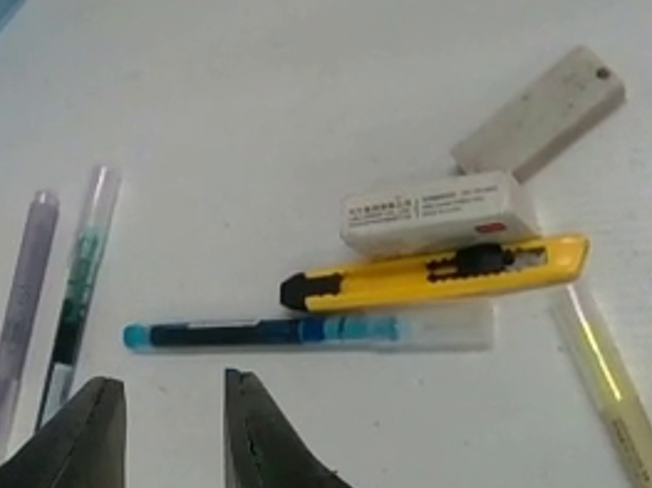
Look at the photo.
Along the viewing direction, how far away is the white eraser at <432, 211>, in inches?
12.2
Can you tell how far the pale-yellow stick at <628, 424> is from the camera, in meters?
0.291
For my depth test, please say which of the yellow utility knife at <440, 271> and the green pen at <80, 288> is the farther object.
green pen
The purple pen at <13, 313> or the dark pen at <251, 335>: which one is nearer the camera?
dark pen
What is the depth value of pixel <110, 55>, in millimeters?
425
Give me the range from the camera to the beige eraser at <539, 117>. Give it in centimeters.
32.2
